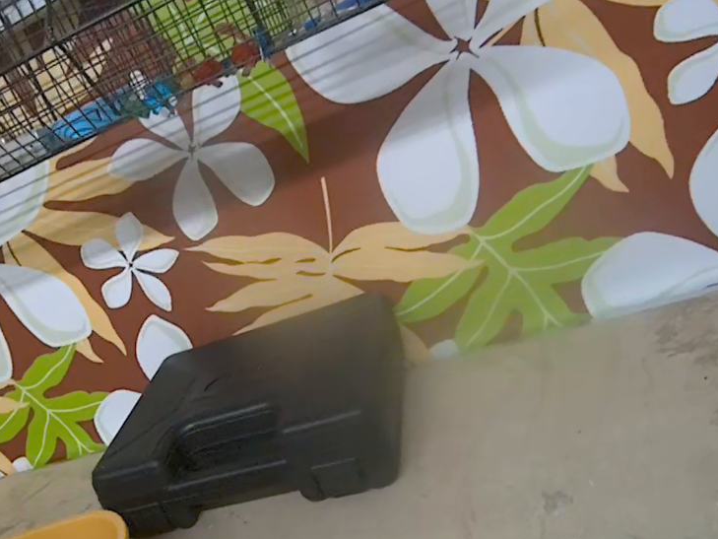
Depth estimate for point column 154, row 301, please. Looks like 629 mm.
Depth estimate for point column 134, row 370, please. Looks like 659 mm.
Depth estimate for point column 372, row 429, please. Looks like 434 mm.
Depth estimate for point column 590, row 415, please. Looks like 458 mm.
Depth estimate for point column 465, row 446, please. Looks like 469 mm.
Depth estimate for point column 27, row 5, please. Looks like 502 mm.
